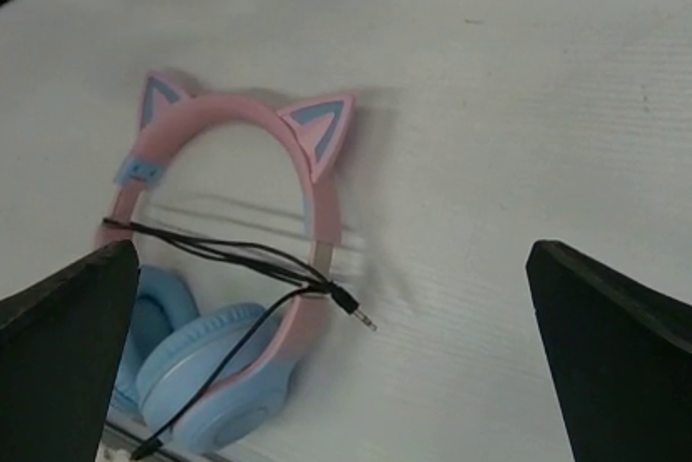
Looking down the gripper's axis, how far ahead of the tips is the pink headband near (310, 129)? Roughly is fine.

about 0.17 m

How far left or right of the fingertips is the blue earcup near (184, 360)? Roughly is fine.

0.08 m to the left

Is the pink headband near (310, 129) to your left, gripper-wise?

yes

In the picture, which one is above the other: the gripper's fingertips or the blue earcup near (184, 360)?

the gripper's fingertips

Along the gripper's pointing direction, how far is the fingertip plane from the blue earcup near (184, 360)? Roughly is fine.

about 0.06 m

